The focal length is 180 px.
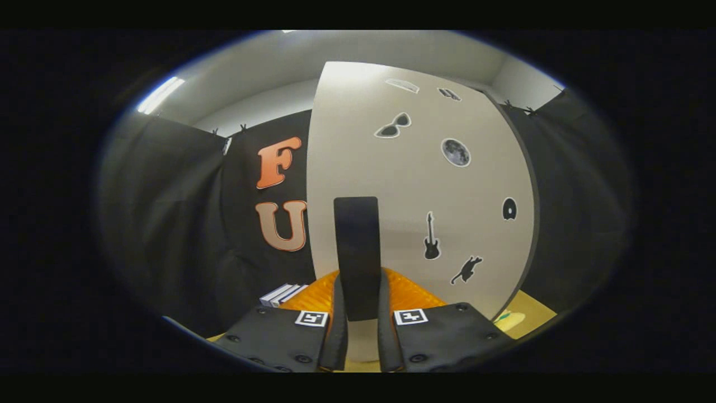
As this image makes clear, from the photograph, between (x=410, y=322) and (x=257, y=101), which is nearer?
(x=410, y=322)

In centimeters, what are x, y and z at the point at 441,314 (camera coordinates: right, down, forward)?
(3.8, 5.8, 6.7)

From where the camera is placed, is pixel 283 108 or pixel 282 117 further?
pixel 283 108

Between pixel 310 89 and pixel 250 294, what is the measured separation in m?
1.88

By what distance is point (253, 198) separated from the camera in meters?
0.83

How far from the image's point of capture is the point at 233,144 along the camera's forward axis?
0.89 metres

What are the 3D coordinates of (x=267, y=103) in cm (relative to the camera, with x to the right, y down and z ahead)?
(-89.0, -113.4, 127.7)

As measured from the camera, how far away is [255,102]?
50.52 inches

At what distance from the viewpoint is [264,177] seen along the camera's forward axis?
827mm

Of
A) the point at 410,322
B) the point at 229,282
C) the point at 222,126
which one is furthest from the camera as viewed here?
the point at 222,126

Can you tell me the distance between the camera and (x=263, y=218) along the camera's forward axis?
817 mm

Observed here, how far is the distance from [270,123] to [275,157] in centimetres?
29.3

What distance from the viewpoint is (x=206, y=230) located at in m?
0.78

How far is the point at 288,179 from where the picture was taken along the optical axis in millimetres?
801

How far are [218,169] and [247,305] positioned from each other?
954 mm

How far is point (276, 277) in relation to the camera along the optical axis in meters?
0.80

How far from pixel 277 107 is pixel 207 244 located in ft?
4.52
